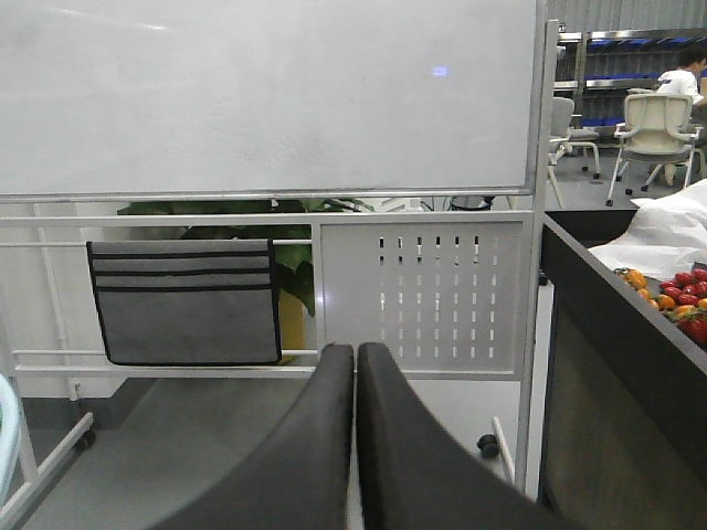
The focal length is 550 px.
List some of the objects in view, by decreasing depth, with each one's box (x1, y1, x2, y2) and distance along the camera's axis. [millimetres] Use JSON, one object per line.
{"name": "gray fabric panel", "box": [98, 290, 278, 364], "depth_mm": 1209}
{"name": "gray fabric panel", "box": [95, 272, 271, 288], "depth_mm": 1174}
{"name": "gray fabric panel", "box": [94, 255, 268, 272], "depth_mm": 1164}
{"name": "red fruit", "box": [674, 273, 694, 287], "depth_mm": 899}
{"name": "red fruit", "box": [694, 280, 707, 298], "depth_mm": 867}
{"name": "orange fruit", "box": [656, 295, 677, 309], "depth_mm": 851}
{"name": "black display bin", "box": [540, 210, 707, 530], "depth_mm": 847}
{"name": "red fruit", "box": [677, 314, 707, 346], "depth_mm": 757}

